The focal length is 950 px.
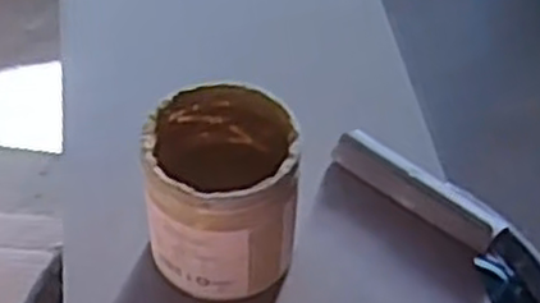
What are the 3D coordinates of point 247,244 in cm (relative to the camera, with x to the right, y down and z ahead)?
(-1.1, 4.8, 49.2)

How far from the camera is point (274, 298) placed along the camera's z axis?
0.529m

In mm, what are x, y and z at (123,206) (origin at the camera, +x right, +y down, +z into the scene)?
(-85, 32, 561)

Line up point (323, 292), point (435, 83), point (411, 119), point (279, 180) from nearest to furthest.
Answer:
1. point (279, 180)
2. point (323, 292)
3. point (411, 119)
4. point (435, 83)

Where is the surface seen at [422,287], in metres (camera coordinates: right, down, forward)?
(0.088, 0.078, 0.538)

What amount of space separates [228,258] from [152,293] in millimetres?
57

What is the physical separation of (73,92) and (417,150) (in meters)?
0.229

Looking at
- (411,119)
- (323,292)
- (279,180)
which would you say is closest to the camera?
(279,180)

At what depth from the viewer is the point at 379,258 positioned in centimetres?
55.1

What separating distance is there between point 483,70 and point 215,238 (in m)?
0.864

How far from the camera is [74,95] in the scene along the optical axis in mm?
630

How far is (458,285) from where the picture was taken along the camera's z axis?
1.750ft

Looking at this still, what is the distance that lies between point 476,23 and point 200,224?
90.8 cm

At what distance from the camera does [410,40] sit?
131.2cm

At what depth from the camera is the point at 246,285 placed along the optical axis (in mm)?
515

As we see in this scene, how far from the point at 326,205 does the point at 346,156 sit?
3.6 cm

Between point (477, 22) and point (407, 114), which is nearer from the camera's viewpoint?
point (407, 114)

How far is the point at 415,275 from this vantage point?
0.543 meters

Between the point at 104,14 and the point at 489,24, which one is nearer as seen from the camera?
the point at 104,14

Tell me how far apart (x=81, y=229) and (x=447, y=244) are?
0.696 feet

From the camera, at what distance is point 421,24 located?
132.2 centimetres

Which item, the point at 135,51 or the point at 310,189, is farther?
the point at 135,51

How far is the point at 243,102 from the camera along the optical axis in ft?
1.689
